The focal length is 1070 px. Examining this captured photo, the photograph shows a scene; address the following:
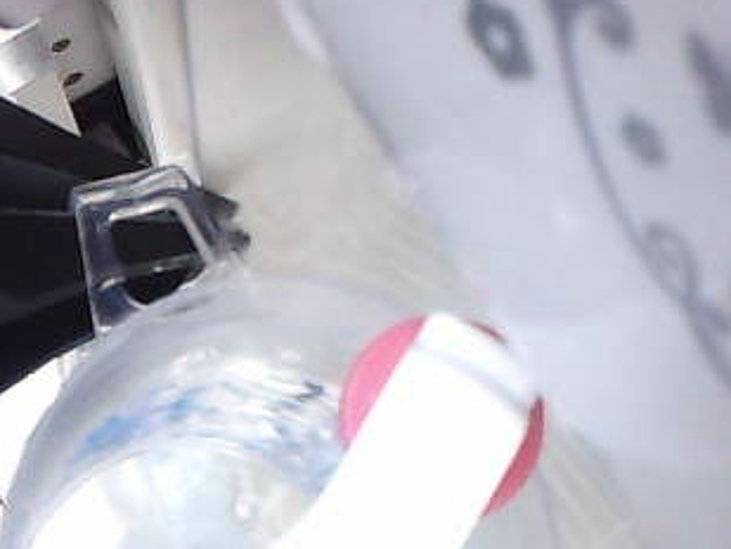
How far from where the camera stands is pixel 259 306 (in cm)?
15.4

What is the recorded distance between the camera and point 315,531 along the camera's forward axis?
0.340ft

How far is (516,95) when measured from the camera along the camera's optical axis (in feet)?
0.229

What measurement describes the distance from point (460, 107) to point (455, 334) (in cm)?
3.7

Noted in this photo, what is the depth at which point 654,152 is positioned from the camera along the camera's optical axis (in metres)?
0.061

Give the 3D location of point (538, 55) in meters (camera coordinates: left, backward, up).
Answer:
(-0.010, -0.065, 0.013)

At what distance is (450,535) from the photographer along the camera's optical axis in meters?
0.105

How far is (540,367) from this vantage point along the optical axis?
9.4 cm

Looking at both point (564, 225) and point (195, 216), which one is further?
point (195, 216)

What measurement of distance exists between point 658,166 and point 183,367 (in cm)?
10.4

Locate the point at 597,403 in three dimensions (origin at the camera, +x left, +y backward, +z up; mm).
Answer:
(-19, -88, -10)

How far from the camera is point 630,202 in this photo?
0.066 meters

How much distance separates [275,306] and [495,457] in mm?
54

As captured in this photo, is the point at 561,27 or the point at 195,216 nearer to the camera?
the point at 561,27

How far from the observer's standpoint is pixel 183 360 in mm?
154

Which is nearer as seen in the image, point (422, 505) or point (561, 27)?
point (561, 27)

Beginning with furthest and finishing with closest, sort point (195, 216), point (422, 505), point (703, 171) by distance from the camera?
point (195, 216) > point (422, 505) > point (703, 171)

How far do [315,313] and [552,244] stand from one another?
77 millimetres

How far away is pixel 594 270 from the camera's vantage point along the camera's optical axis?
0.075 metres

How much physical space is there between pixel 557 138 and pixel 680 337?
0.59 inches

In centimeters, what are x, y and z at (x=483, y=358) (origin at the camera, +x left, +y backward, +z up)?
(-1.2, -10.9, -0.8)

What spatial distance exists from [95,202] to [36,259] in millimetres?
18

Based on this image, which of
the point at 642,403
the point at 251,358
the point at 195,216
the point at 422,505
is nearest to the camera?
the point at 642,403
